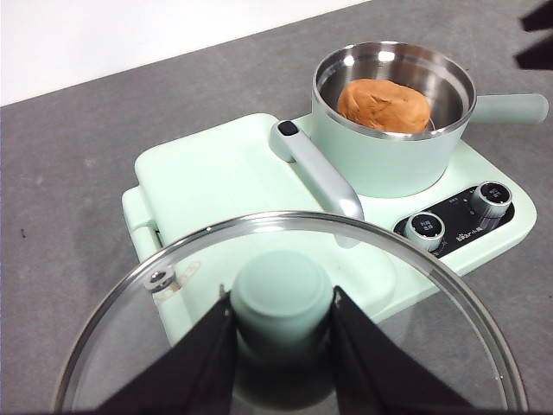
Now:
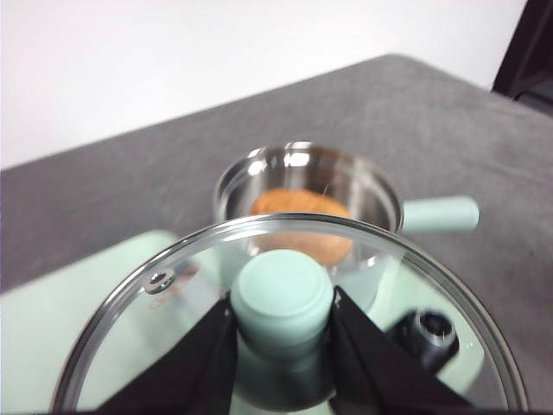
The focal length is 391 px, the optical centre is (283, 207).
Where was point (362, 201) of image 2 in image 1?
[438, 93]
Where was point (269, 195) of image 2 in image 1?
[356, 82]
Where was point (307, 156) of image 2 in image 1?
[392, 54]
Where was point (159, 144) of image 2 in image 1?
[254, 53]
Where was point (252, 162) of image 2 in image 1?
[344, 54]
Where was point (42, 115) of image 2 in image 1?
[161, 21]
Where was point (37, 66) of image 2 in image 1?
out of view
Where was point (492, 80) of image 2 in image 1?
out of view
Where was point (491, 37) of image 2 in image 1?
out of view
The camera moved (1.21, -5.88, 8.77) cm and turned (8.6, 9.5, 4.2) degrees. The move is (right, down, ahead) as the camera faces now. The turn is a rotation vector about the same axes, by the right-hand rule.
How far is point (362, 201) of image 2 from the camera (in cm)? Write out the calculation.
Same point in image 1: (438, 93)
Lens distortion: small
Corrected for the turn = (438, 93) rotated by (-8.6, -9.5, -4.2) degrees = (357, 151)
Shift in y = 151 - 201 = -50 px
Pixels from centre = 151 - 207 = -56 px
Depth = (focal length * move down - pixels from centre * move ahead) / shift = (391 * (-5.88) - (-56) * 8.77) / (-50) = (-2299.08 - (-491.12)) / (-50) = -1807.96 / (-50) = 36.2 cm
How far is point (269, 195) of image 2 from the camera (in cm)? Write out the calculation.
Same point in image 1: (356, 82)
Lens distortion: small
Corrected for the turn = (356, 82) rotated by (-8.6, -9.5, -4.2) degrees = (282, 143)
Shift in y = 143 - 195 = -52 px
Pixels from centre = 143 - 207 = -64 px
Depth = (focal length * move down - pixels from centre * move ahead) / shift = (391 * (-5.88) - (-64) * 8.77) / (-52) = (-2299.08 - (-561.28)) / (-52) = -1737.8 / (-52) = 33.4 cm
